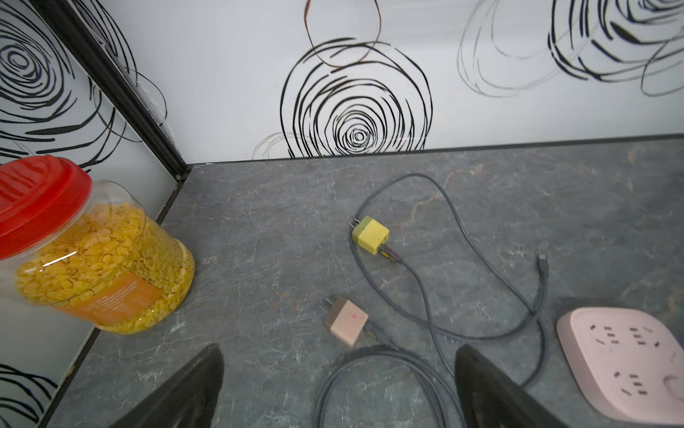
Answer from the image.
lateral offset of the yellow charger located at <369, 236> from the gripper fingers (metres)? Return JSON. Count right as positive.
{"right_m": 0.046}

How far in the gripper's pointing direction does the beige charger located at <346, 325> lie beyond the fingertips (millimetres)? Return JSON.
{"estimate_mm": 143}

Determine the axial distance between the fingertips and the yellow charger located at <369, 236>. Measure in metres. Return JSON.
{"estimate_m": 0.250}

